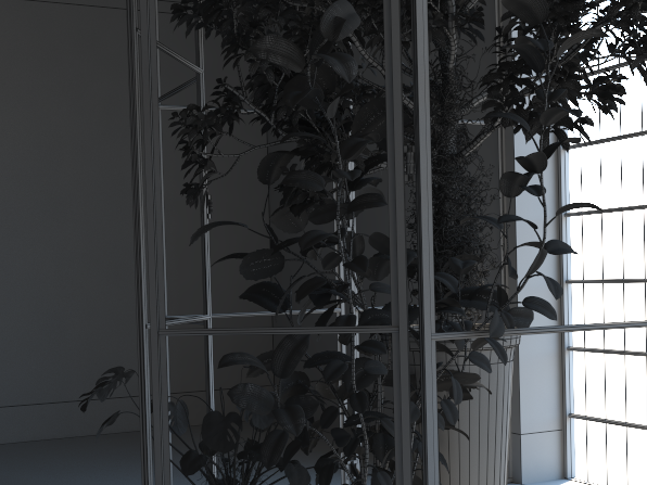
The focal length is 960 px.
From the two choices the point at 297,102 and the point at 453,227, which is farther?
the point at 453,227

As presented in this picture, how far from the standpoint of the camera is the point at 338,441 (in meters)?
3.24

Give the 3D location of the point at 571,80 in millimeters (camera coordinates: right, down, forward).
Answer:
(870, -567, 3522)

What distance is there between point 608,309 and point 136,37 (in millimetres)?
3551

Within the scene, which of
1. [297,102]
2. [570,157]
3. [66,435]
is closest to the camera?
[297,102]

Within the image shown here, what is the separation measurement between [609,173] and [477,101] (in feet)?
6.81

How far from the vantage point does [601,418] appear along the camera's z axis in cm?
595

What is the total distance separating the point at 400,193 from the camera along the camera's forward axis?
9.57 feet

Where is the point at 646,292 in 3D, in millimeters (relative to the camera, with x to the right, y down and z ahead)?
(1841, 291, 5662)

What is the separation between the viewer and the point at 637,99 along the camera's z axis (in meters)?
5.73

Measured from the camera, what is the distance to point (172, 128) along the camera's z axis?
875 centimetres

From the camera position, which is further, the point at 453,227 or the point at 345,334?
the point at 453,227

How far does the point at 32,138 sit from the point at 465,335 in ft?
19.8

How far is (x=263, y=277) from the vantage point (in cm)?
397

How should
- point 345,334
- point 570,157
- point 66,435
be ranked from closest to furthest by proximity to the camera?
point 345,334 → point 570,157 → point 66,435

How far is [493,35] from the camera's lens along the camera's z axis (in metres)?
6.28

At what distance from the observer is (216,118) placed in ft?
12.4

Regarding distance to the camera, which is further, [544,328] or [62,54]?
[62,54]

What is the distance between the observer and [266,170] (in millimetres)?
3974

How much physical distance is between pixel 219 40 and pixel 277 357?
6.45 m

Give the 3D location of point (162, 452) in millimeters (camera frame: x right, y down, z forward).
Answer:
(-520, 680, 3046)

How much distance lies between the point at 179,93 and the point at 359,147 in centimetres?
607

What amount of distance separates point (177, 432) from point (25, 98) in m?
4.88
